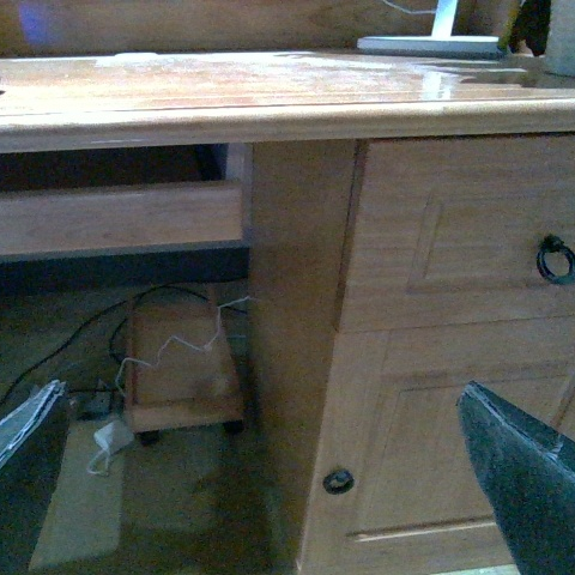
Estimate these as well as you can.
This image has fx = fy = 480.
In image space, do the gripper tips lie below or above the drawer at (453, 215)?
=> below
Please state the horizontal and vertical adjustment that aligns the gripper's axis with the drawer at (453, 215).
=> 19.6 centimeters right, 8.0 centimeters down
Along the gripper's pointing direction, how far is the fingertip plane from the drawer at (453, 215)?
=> 32.3 centimeters
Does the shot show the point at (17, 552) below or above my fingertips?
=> below
